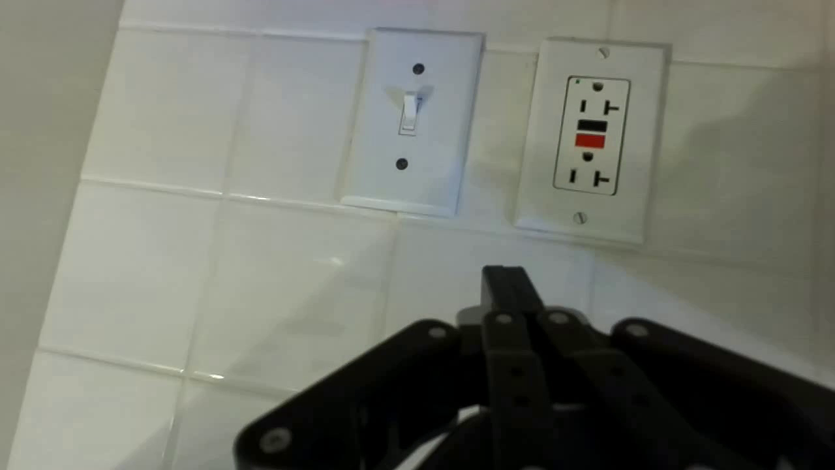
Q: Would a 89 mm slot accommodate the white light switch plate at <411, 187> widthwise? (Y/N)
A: Y
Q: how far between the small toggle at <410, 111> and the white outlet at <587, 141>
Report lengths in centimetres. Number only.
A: 10.2
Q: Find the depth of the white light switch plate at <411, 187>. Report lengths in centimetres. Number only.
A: 27.5
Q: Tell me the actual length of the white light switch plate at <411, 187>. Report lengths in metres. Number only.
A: 0.113
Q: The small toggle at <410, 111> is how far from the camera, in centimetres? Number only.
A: 28.3
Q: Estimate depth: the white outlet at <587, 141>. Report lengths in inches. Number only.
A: 10.4
